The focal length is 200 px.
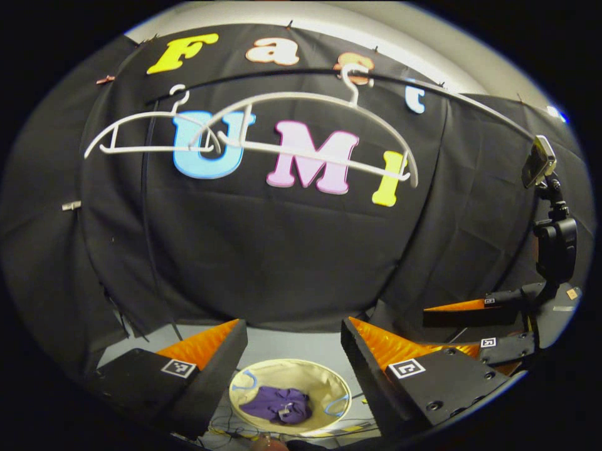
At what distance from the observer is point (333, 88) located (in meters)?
0.648

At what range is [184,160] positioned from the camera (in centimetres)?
62.5

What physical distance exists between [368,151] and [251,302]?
3.256ft

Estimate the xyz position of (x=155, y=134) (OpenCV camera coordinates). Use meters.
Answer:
(-0.576, -0.419, 0.567)

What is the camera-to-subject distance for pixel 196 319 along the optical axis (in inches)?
44.01

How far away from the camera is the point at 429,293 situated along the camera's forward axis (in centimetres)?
85.7

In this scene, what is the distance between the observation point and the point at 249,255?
824 mm

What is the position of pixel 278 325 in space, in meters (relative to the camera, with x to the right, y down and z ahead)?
(-0.132, 0.676, 1.053)

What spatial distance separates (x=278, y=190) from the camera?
738mm

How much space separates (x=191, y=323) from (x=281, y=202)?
1219 mm

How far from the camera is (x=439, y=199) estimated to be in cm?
89.2

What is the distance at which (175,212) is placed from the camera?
0.683m

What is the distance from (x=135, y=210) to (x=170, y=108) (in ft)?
1.685

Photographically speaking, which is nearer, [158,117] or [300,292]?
[158,117]

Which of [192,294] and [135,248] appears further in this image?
[192,294]

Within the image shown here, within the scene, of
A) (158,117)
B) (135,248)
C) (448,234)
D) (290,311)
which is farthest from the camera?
(290,311)

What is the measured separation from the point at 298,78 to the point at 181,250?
0.965 metres
